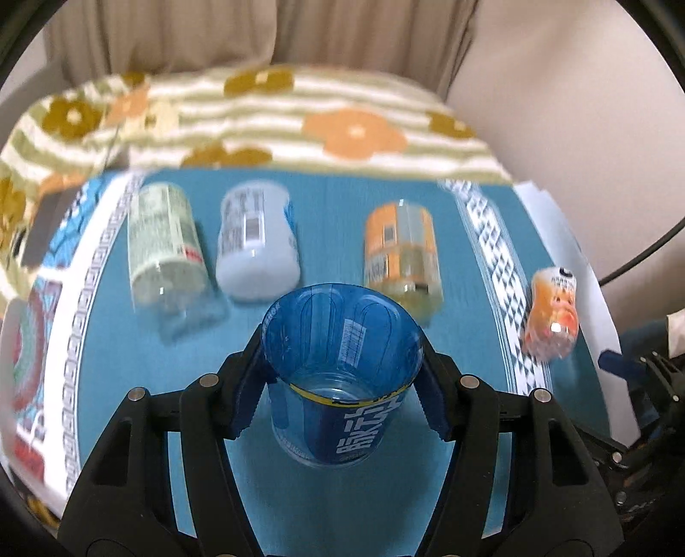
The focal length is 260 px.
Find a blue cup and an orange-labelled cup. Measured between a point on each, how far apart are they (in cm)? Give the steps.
Blue cup: at (340, 377), depth ≈ 12.9 cm
Orange-labelled cup: at (400, 251), depth ≈ 17.6 cm
Difference in the image plane ≈ 7.9 cm
Depth difference = 17.6 - 12.9 = 4.7 cm
Straight-line distance = √(difference in the image plane² + depth difference²) = √(7.9² + 4.7²) = 9.2 cm
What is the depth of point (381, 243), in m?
0.19
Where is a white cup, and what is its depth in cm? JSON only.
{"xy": [256, 239], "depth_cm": 16.0}
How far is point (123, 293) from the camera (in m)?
0.18
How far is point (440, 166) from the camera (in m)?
0.63
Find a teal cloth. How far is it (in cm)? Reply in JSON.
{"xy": [334, 205], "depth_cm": 26.6}
